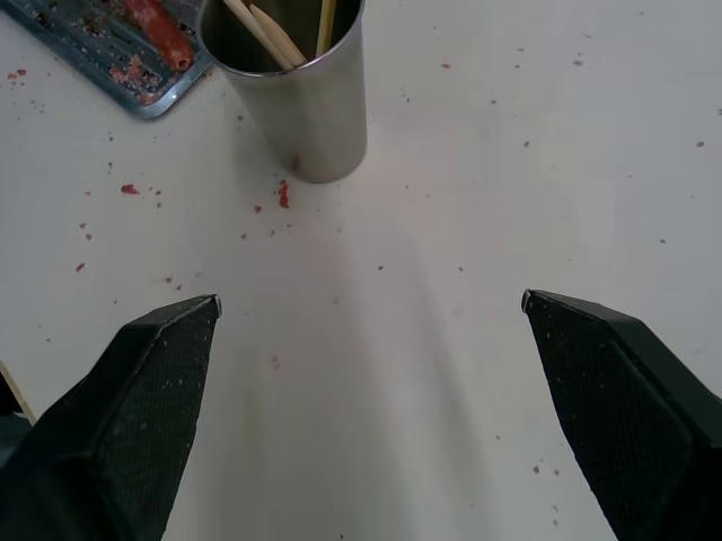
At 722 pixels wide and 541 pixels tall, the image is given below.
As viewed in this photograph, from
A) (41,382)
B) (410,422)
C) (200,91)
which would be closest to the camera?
(410,422)

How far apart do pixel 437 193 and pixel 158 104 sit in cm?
17.6

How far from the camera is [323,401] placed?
201 mm

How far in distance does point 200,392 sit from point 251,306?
13.3 centimetres

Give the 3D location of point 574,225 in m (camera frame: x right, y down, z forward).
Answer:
(0.107, -0.022, 0.217)

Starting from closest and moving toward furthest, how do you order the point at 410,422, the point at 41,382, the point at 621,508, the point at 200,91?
the point at 621,508 < the point at 410,422 < the point at 41,382 < the point at 200,91

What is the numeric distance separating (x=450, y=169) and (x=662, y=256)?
0.11 m

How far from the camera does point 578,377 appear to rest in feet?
0.27

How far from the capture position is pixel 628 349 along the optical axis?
0.07 meters

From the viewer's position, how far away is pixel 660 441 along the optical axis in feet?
0.20

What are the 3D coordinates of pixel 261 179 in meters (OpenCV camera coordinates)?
(-0.052, -0.050, 0.248)

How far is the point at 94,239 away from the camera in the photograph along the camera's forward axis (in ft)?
0.81

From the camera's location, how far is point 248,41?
199 mm

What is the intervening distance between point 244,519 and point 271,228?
0.446 ft

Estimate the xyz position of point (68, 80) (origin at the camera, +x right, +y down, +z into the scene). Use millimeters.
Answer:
(-186, -124, 289)

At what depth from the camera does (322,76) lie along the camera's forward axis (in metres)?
0.17

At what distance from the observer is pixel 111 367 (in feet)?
0.22

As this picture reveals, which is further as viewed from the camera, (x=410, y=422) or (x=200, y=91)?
(x=200, y=91)

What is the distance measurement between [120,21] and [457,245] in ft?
0.90

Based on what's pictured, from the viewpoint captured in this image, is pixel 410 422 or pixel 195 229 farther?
pixel 195 229

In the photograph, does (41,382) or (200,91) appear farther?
(200,91)

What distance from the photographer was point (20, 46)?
304mm

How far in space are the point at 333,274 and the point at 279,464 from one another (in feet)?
0.30
